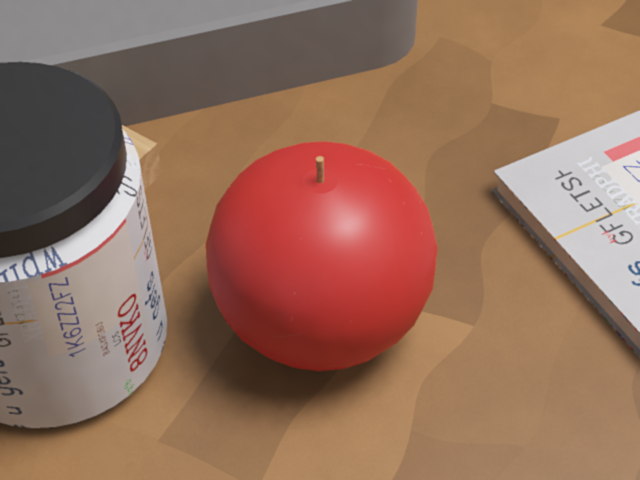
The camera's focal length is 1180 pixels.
1. between point (379, 52) and point (362, 321) which is further from camera
Reply in plain English.
Point (379, 52), it's more distant.
2. Depth-wise, point (92, 359) or point (140, 132): which comes first? Reply in plain English.
Point (92, 359), by the look of it.
3. Depth reading at point (424, 215)? (Unit: millimetres) A rough figure will do. Reply in plain English.
Maybe 407 mm.
4. how far is point (424, 215) from point (362, 321) in real life
(Unit: millimetres) A rough figure will do. Reply in plain English.
The distance is about 45 mm.
5. how far is it point (198, 463) to point (92, 359)
(Unit: millimetres) A rough figure will do. Reply in plain English.
Best guess: 53 mm.
